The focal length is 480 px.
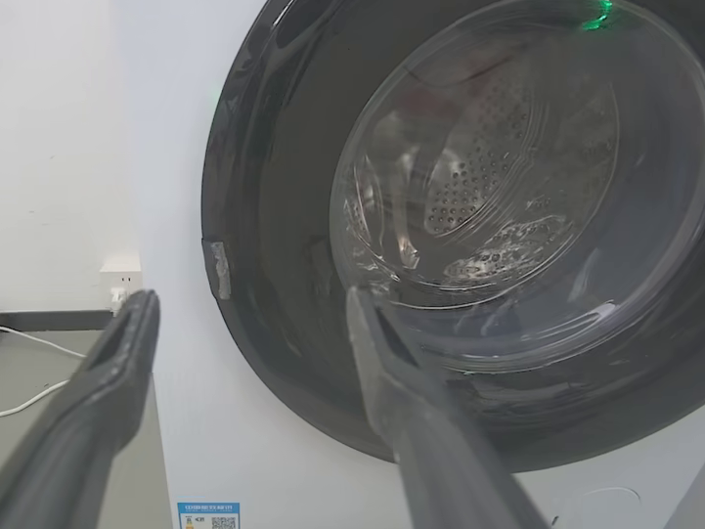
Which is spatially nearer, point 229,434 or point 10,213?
point 229,434

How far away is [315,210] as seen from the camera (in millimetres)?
376

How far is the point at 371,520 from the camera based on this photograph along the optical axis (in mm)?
582

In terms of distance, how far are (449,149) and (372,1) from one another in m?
0.148

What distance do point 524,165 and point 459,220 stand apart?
0.232 ft

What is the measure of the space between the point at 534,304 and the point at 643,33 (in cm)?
24.4

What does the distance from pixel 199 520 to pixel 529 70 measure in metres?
0.566

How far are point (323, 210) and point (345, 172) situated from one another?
0.036m

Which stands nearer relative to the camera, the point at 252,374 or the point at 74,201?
the point at 252,374

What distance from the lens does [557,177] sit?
1.511 ft

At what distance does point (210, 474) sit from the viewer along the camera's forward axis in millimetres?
503

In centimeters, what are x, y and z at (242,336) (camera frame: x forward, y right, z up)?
(39.3, -9.2, -6.1)

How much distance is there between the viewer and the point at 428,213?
450 millimetres

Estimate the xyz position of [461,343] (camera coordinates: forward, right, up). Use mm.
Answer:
(491, 103, -77)

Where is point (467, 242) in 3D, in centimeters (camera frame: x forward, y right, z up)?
(47.4, 10.5, 2.0)

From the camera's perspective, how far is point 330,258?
1.321 feet

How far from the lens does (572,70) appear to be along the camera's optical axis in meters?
0.403

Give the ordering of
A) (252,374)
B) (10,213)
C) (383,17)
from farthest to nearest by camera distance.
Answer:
(10,213) → (252,374) → (383,17)

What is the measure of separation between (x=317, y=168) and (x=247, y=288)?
0.108 metres

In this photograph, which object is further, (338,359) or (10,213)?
(10,213)

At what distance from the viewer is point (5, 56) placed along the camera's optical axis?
78.7cm

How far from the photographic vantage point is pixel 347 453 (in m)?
0.518

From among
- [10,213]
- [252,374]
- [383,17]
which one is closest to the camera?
[383,17]
